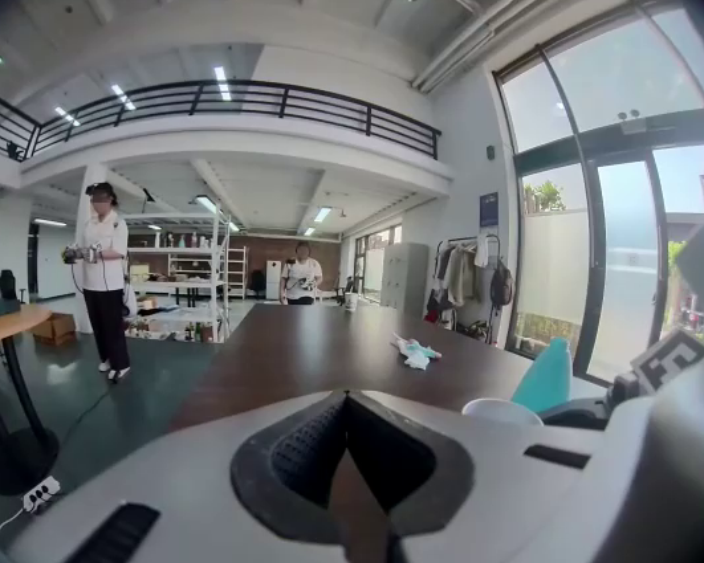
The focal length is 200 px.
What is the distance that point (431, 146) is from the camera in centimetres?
292.5

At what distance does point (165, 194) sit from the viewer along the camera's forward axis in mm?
3142

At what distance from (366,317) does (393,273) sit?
9.482 feet

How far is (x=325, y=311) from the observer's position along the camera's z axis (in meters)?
0.931

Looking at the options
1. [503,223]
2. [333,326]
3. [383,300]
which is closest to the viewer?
[333,326]

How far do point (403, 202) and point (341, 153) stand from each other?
1905 millimetres

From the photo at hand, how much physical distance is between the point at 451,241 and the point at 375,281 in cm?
243.3

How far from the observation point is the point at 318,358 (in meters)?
0.429

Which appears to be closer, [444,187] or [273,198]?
[444,187]

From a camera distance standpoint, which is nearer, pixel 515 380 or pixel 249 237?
pixel 515 380

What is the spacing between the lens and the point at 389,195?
3.685 m

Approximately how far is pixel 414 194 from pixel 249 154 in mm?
2802

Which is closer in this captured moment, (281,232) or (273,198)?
(273,198)

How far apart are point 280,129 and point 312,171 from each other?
100.0cm

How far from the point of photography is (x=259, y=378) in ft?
1.023

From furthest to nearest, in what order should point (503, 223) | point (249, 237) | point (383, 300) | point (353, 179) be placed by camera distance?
point (249, 237)
point (383, 300)
point (353, 179)
point (503, 223)

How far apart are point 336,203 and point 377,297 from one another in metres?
2.440

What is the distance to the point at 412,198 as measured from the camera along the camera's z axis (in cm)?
355.2

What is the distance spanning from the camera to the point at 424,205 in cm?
343.5

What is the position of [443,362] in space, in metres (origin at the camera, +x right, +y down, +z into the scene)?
(0.227, 0.197, 0.451)

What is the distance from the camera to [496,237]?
6.937 feet

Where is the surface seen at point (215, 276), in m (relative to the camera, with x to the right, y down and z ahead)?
(-1.569, -0.074, 2.024)

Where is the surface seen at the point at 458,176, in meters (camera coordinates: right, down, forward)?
(1.618, -1.600, 2.701)
